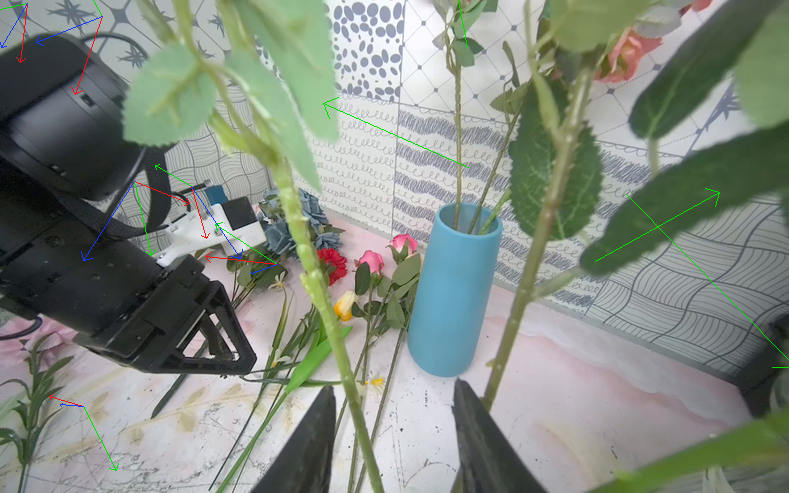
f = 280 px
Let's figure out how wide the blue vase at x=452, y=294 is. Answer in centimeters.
Just about 8.0 cm.
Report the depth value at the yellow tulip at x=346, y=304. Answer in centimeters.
The yellow tulip at x=346, y=304 sits about 42.6 cm away.
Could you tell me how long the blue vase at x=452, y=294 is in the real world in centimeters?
Approximately 21.6 cm.
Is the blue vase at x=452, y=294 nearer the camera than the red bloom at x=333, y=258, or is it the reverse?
Looks like the blue vase.
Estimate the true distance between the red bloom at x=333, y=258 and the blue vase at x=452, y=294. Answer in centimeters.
25.1 cm
